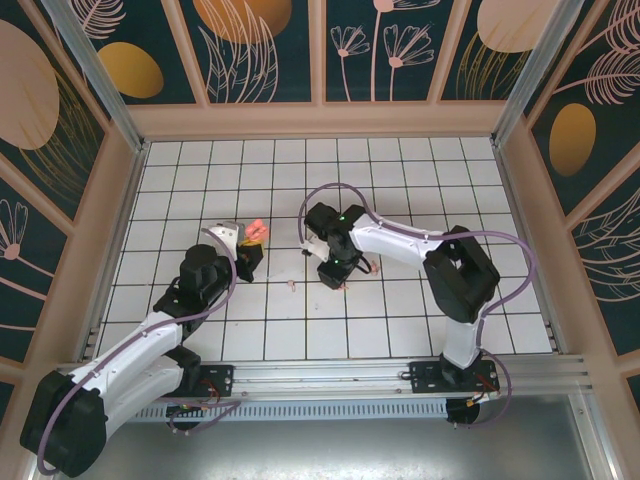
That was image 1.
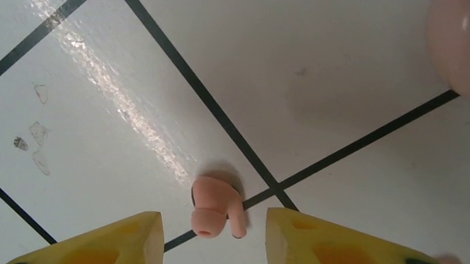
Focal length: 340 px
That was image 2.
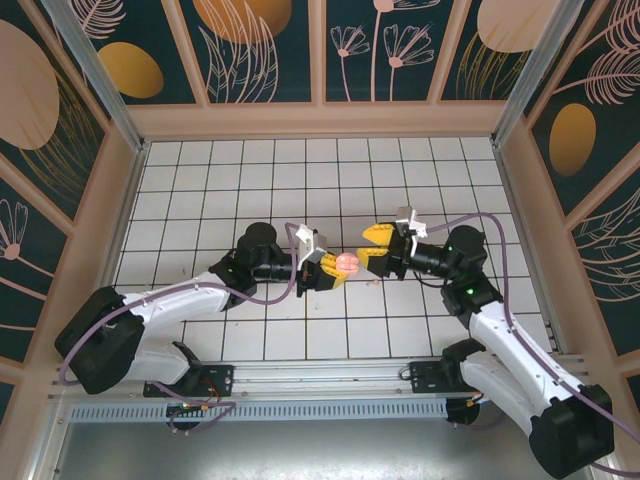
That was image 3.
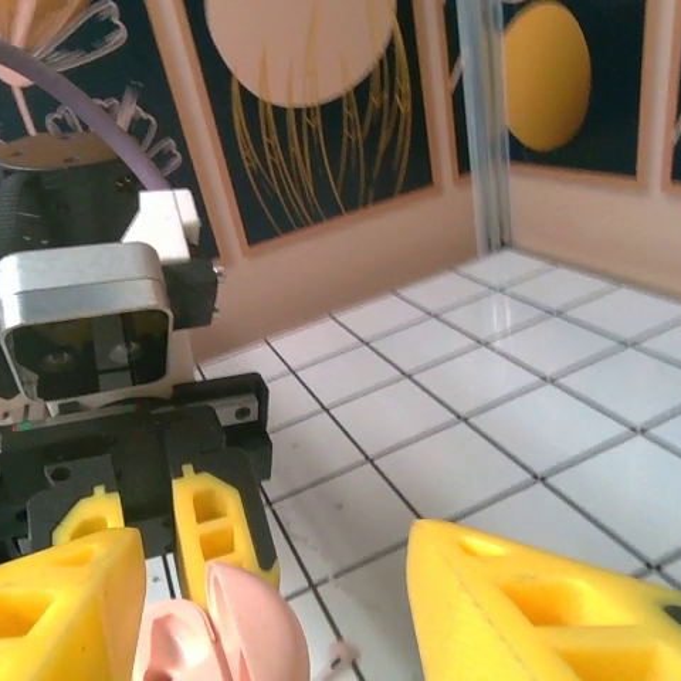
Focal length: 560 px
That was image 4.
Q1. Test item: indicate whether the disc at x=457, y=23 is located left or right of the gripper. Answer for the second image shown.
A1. right

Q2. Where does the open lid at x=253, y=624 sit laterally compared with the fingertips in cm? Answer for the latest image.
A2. left: 0.4

